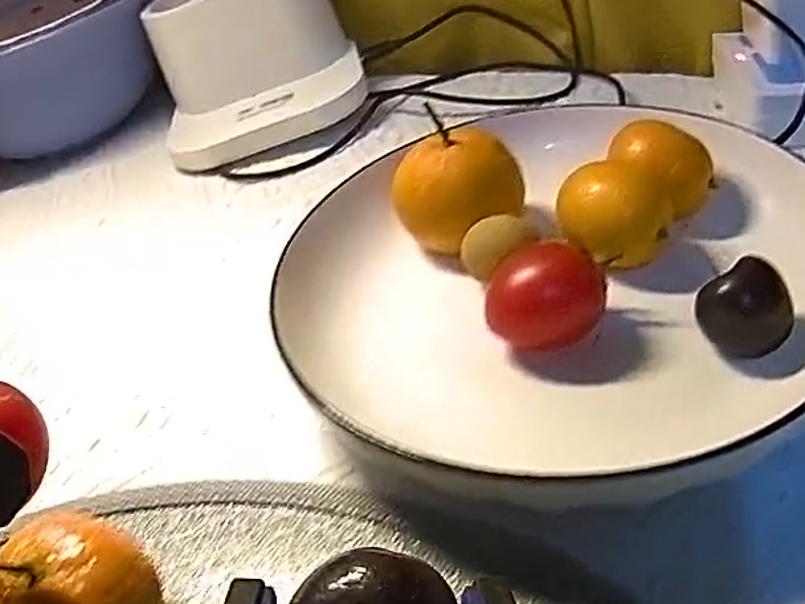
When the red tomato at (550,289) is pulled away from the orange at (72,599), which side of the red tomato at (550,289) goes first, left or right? right
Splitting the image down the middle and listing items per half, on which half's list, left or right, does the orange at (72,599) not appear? right
